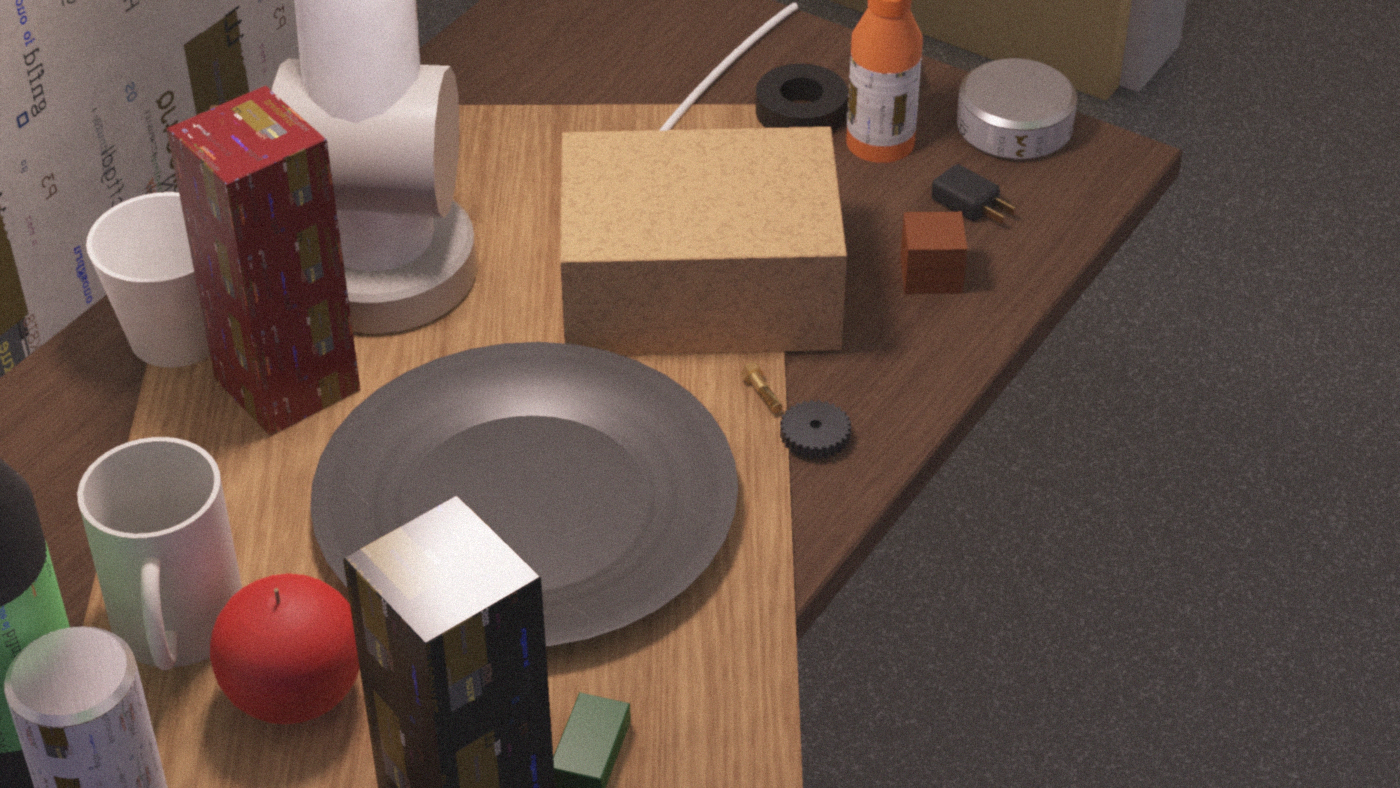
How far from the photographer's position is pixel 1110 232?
1.657m

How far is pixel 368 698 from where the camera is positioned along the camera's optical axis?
122.9 cm

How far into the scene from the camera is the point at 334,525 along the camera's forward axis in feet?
4.685

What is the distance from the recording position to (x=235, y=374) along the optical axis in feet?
4.937

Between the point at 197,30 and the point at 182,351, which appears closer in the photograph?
the point at 182,351

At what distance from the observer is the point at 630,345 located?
1554 millimetres

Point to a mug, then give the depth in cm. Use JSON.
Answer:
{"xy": [164, 568], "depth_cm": 131.2}

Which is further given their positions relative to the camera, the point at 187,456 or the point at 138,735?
the point at 187,456

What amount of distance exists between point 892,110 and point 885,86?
0.022 metres

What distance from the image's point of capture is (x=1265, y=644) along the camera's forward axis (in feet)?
7.313

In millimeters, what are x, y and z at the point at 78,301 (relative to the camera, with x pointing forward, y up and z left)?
(1917, 75, 502)

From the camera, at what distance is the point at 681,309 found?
5.034 feet

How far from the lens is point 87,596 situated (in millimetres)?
1411

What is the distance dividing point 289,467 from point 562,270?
0.695 ft

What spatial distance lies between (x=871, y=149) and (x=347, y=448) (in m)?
0.464

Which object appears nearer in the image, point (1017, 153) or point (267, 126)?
point (267, 126)

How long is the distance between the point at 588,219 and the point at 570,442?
0.149 m

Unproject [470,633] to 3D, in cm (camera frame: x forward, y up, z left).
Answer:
(114.0, -11.5, 11.0)
